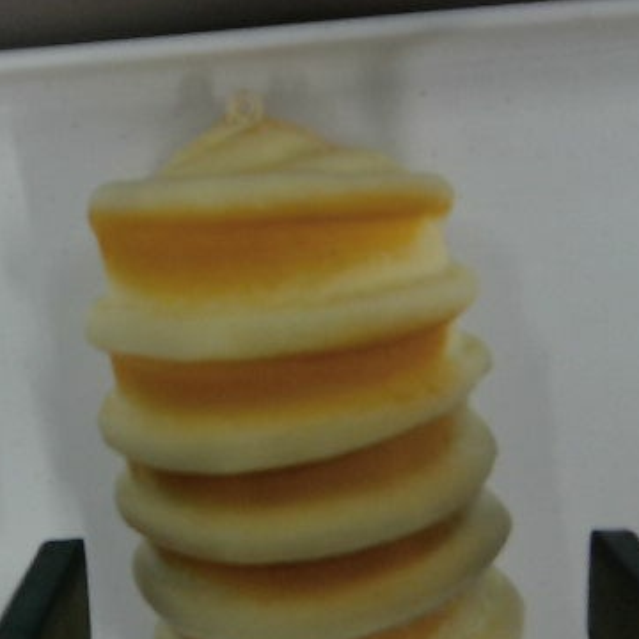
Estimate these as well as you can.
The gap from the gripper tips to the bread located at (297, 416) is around 5.5 cm.
